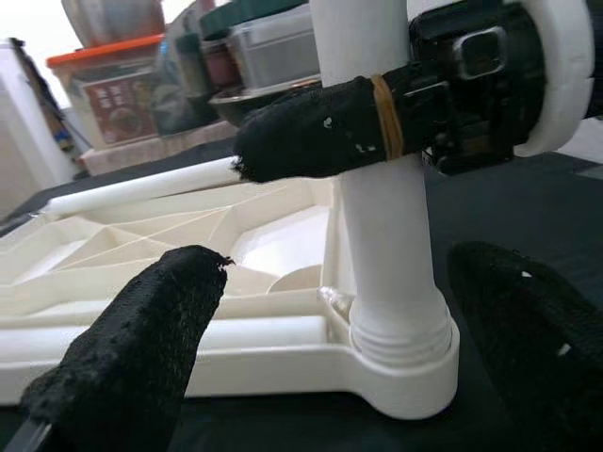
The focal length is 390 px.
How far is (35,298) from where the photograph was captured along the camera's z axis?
0.967 feet

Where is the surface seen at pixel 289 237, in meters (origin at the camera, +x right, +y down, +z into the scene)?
(-0.014, 0.010, 0.342)

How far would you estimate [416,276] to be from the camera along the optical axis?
0.504ft

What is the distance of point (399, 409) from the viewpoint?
170mm

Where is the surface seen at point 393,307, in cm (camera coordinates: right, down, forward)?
(3.7, 3.4, 15.9)

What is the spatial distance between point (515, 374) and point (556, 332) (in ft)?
0.053

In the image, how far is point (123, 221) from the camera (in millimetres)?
431

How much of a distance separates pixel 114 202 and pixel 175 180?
76mm

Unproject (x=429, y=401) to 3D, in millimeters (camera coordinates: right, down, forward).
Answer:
(55, 78, 168)

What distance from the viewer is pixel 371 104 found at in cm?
10.4

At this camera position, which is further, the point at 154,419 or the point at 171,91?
the point at 171,91

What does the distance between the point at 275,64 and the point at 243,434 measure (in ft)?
2.417

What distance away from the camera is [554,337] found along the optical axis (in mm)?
63

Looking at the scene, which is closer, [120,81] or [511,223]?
[511,223]

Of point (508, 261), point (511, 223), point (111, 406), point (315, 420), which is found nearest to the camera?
point (111, 406)

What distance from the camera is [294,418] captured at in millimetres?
186

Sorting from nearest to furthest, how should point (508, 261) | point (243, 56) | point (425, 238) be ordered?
point (508, 261) < point (425, 238) < point (243, 56)

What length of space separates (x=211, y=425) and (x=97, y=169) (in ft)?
3.221

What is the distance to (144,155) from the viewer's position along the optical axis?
3.314ft

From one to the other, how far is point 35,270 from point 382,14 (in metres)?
0.424

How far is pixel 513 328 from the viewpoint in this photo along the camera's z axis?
0.073 meters

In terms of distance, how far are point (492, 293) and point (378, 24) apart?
0.080m
